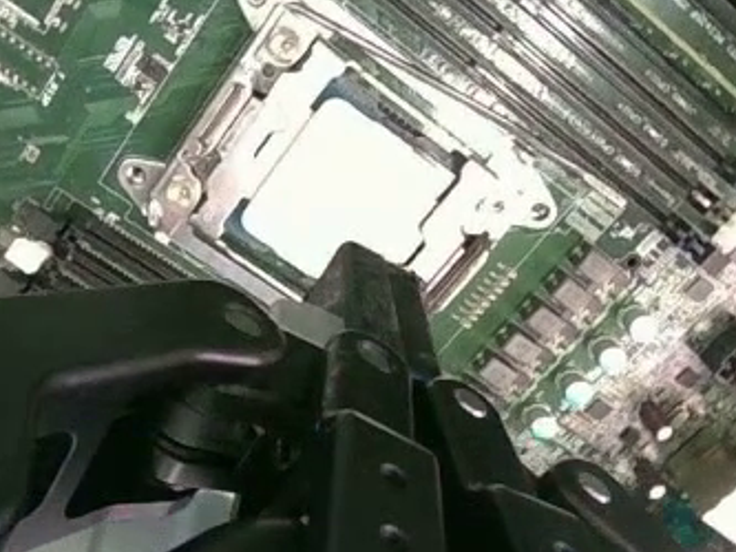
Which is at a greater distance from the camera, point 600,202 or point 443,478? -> point 600,202
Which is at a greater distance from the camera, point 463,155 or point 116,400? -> point 463,155
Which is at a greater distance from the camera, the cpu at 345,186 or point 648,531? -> the cpu at 345,186
